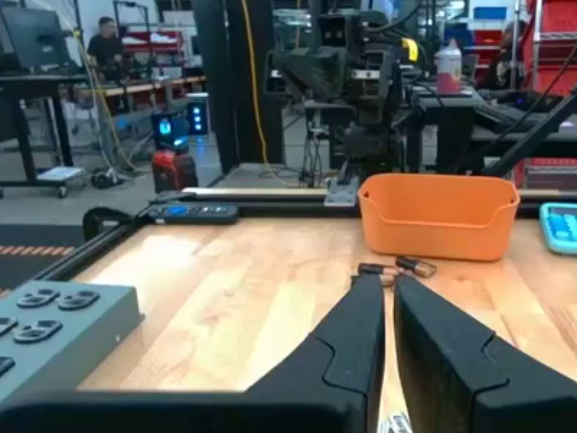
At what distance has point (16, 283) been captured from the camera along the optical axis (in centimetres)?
254.9

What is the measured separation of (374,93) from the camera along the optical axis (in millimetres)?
571

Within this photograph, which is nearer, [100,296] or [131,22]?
[100,296]

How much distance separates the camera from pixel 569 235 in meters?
0.579

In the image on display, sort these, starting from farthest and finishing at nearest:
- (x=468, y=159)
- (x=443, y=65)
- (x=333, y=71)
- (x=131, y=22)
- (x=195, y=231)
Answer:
(x=131, y=22)
(x=443, y=65)
(x=468, y=159)
(x=195, y=231)
(x=333, y=71)

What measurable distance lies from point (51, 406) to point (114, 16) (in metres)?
5.392

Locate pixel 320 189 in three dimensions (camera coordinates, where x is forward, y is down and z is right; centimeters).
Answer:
(85.4, -4.9, 6.1)

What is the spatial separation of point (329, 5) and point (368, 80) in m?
0.802

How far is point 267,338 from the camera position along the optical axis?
0.442 meters

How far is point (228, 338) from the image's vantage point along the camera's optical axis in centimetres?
44.9

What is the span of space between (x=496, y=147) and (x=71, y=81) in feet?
12.015

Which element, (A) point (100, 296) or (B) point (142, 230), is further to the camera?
(B) point (142, 230)

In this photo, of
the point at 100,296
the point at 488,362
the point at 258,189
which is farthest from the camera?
the point at 258,189

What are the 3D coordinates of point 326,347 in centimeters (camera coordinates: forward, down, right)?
(6.8, 1.9, 0.6)

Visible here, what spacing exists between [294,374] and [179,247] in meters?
0.631

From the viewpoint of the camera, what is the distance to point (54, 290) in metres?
0.473

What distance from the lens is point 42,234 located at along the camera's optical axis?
320.6 cm

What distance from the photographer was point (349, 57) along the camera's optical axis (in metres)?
0.573

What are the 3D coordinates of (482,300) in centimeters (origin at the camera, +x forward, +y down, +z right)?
(47.1, 8.9, 20.5)

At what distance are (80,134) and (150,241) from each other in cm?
462.1

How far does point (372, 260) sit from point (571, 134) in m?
0.708

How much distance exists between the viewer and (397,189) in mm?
652
